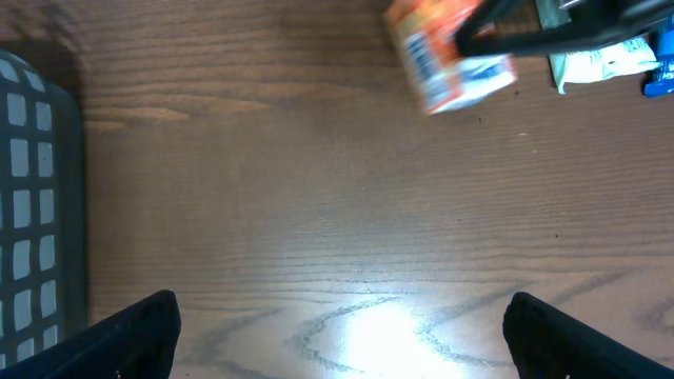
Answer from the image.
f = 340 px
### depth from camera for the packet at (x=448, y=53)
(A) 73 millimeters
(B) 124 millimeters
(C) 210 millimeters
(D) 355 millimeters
C

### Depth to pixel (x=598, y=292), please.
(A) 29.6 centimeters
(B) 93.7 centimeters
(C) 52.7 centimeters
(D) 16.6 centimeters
A

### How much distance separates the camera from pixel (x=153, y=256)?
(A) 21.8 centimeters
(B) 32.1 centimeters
B

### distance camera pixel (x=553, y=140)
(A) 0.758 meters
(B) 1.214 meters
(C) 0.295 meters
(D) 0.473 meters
C

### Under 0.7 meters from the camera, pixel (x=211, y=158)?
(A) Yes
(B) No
A

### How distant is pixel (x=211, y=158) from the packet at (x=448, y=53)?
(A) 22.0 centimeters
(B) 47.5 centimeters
A

